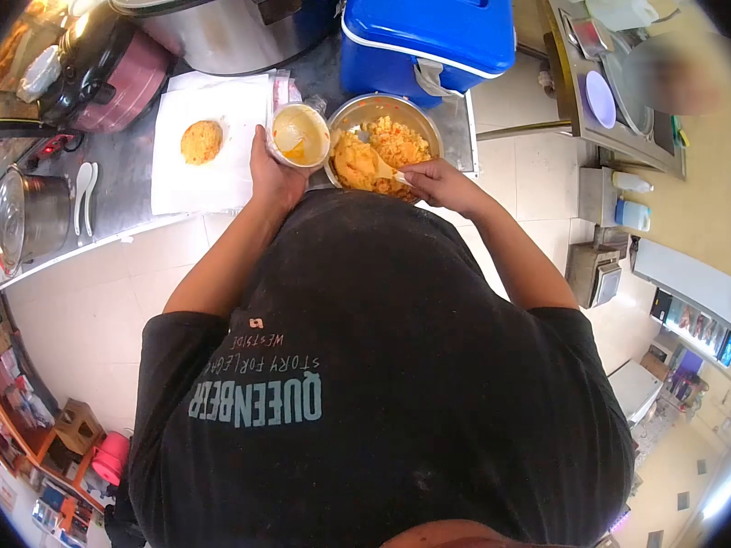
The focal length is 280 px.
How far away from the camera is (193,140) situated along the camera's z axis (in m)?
0.400

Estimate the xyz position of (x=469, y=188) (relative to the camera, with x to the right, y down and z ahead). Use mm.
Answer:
(152, -125, 378)

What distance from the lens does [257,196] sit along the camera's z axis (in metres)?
0.358

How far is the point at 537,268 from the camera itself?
0.337m

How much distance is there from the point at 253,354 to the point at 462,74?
405 mm

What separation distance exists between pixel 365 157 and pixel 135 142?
0.512 m

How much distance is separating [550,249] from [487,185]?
0.733m

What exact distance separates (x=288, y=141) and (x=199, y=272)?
9.47 inches

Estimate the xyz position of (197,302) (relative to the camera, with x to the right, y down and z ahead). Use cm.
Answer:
(-21.5, 3.7, 31.4)

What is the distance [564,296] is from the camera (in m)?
0.325

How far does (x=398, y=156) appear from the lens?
47.8 cm

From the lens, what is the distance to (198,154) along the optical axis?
41.8 centimetres

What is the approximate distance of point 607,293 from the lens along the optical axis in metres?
1.583

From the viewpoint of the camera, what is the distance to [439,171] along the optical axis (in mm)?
393

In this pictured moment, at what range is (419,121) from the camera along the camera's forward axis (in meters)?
0.457

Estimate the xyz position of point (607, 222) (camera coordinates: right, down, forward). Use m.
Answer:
(1.939, -0.411, 1.607)

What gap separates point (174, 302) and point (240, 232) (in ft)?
0.437
